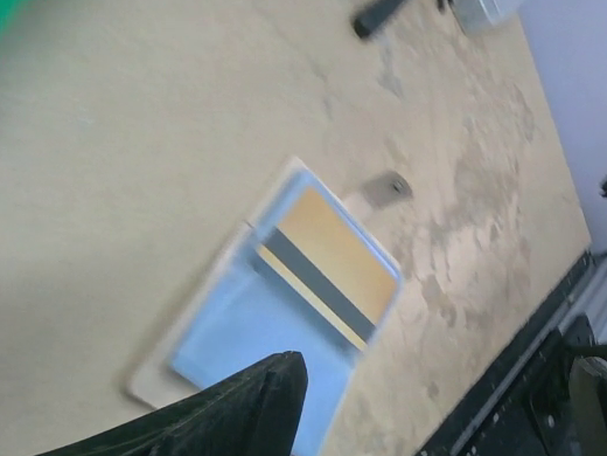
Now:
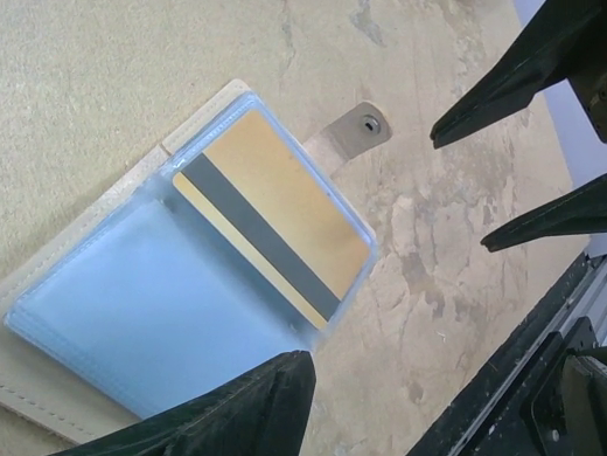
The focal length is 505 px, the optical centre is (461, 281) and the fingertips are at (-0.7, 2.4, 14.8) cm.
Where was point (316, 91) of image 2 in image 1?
[351, 150]
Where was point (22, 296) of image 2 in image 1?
[176, 345]
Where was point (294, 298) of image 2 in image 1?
[341, 327]
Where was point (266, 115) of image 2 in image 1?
[315, 182]
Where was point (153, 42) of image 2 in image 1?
[234, 139]
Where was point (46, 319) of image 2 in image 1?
[193, 362]
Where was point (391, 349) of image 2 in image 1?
[413, 357]
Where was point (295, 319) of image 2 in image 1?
[342, 343]
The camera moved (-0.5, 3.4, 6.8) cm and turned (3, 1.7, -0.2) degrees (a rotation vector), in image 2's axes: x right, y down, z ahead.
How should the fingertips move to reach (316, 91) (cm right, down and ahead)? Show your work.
Match in image 1: (351, 150)
Lens distortion: small
Corrected for the turn = (351, 150) rotated by (-3, -1.7, 0.2) degrees = (337, 177)
Disparity in y = 177 − 91 = 86 px
Pixels from centre = 177 − 281 = -104 px
Depth = (focal length × move down − pixels from centre × move ahead) ÷ disparity = (505 × 3.4 − (-104) × 6.8) ÷ 86 = (1717 − (-707.2)) ÷ 86 = 2424.2 ÷ 86 = 28.2 cm
Right of the camera = (x − centre x) × depth ÷ focal length = (316 − 461) × 28.2 ÷ 505 = -8.1 cm
Down from the camera = (y − centre y) × depth ÷ focal length = (91 − 281) × 28.2 ÷ 505 = -10.6 cm
From the fingertips = (right, down, depth) − fingertips = (-8.1, -10.6, 28.2) − (-0.7, 2.4, 14.8) = (-7.4, -13.0, 13.4) cm
Would closing now pinch that exact spot? no
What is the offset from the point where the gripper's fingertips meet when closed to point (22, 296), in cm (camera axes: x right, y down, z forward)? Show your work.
Match in image 1: (176, 345)
Lens distortion: small
Corrected for the turn = (176, 345) rotated by (-3, -1.7, 0.2) degrees = (153, 372)
Disparity in x = 153 − 22 = 131 px
Pixels from centre = 153 − 461 = -308 px
Depth = (focal length × move right − pixels from centre × move ahead) ÷ disparity = (505 × (-0.5) − (-308) × 6.8) ÷ 131 = (-252.5 − (-2094.4)) ÷ 131 = 1841.9 ÷ 131 = 14.1 cm
Right of the camera = (x − centre x) × depth ÷ focal length = (22 − 461) × 14.1 ÷ 505 = -12.3 cm
Down from the camera = (y − centre y) × depth ÷ focal length = (296 − 281) × 14.1 ÷ 505 = 0.4 cm
From the fingertips = (right, down, depth) − fingertips = (-12.3, 0.4, 14.1) − (-0.7, 2.4, 14.8) = (-11.6, -2.0, -0.7) cm
Would closing now pinch that exact spot? no
